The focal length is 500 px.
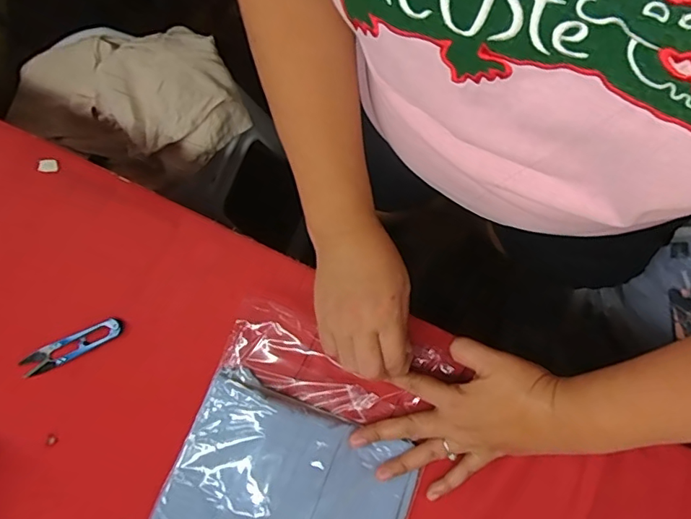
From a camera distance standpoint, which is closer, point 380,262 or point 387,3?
point 387,3

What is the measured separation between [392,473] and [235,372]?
0.17 m

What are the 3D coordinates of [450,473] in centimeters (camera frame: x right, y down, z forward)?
(9.6, 19.4, 44.8)

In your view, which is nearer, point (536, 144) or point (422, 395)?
point (536, 144)

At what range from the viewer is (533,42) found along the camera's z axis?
0.21 m

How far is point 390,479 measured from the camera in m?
0.45

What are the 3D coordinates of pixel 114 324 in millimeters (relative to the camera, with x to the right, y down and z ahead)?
(-226, 65, 519)

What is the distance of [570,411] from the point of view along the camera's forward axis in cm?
36.5

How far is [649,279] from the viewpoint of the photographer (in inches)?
30.68

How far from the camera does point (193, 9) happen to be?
1766mm

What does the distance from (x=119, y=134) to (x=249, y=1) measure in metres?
0.52

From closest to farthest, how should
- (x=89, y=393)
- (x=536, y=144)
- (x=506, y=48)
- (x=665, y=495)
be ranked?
(x=506, y=48) → (x=536, y=144) → (x=665, y=495) → (x=89, y=393)

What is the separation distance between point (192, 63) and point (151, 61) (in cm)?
5.8

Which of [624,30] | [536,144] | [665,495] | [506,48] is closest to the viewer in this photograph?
[624,30]

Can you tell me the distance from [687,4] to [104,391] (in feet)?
1.79

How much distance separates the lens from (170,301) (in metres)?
0.54

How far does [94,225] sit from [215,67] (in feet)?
1.20

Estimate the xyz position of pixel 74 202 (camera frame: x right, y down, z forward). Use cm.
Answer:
(-29.0, -6.2, 56.9)

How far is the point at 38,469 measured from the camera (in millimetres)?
502

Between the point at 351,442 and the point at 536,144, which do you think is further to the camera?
the point at 351,442

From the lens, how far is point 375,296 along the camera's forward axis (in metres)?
0.43

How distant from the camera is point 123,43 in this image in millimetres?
792

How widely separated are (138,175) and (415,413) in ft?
1.83
